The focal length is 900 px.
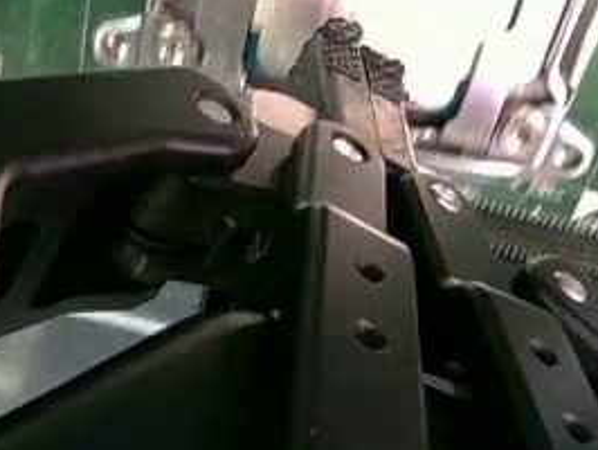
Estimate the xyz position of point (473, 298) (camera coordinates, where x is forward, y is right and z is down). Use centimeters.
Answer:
(10.0, 1.9, 0.8)

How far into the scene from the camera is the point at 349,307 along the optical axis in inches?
3.38

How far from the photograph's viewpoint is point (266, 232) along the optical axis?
0.362 ft

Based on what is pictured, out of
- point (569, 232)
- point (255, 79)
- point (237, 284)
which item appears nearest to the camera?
point (237, 284)

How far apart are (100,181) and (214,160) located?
0.053 ft

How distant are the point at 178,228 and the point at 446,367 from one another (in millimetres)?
35

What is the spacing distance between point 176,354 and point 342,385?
16 mm

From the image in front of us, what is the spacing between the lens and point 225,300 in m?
0.111

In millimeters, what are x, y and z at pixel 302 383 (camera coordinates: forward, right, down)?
(74, 0, 13)

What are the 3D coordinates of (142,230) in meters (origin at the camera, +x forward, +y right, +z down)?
(0.107, -0.019, 0.001)

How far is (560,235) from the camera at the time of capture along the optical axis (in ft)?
0.631

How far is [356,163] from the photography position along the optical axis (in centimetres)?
11.7

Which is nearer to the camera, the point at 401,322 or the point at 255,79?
the point at 401,322

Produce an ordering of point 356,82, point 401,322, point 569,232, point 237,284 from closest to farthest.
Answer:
1. point 401,322
2. point 237,284
3. point 356,82
4. point 569,232

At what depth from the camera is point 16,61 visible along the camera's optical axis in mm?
181

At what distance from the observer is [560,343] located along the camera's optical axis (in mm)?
99

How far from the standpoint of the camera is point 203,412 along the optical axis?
0.077 m

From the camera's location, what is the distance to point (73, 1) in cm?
17.2

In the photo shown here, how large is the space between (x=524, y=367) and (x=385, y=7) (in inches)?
3.46

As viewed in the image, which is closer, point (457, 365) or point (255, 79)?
point (457, 365)

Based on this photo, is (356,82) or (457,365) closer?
(457,365)
